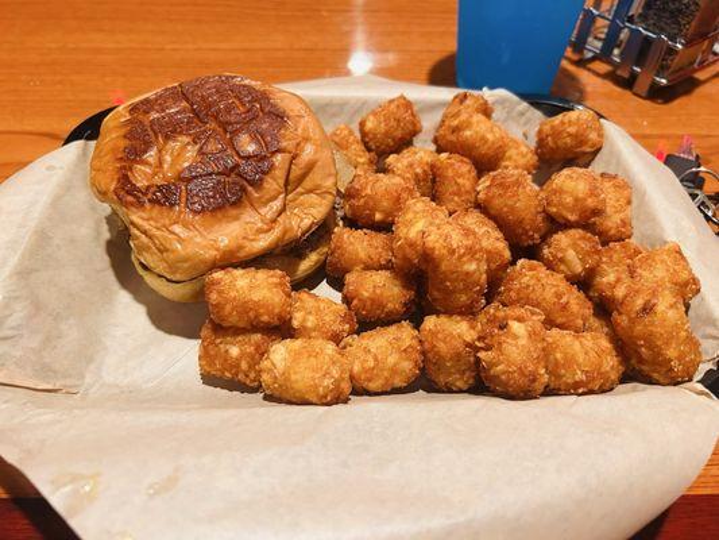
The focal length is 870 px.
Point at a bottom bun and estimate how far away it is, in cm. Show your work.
Location: (277, 261)
Opposite edges: (150, 288), (328, 247)
Size in the image = sqrt((328 - 150)**2 + (288 - 247)**2) = 183 px
Real size ~ 8.3 cm
Distance from the camera = focal length * real size / size in the image = 870 * 8.3 / 183 = 39.5 cm
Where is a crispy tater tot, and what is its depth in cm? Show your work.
Location: (656, 335)
Opposite edges: (633, 284), (679, 382)
Size in the image = sqrt((679 - 633)**2 + (382 - 284)**2) = 108 px
Real size ~ 4.4 cm
Distance from the camera = focal length * real size / size in the image = 870 * 4.4 / 108 = 35.4 cm
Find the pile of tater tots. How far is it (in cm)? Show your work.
Location: (463, 274)
Opposite edges: (208, 303), (677, 250)
Size in the image = sqrt((677 - 208)**2 + (303 - 250)**2) = 472 px
Real size ~ 20.4 cm
Distance from the camera = focal length * real size / size in the image = 870 * 20.4 / 472 = 37.6 cm
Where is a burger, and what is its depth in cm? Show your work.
Location: (217, 180)
Opposite edges: (91, 166), (333, 193)
Size in the image = sqrt((333 - 91)**2 + (193 - 166)**2) = 244 px
Real size ~ 10.5 cm
Distance from the camera = focal length * real size / size in the image = 870 * 10.5 / 244 = 37.4 cm
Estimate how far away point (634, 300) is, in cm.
35.9
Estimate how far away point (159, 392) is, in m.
0.381
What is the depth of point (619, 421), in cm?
33.2
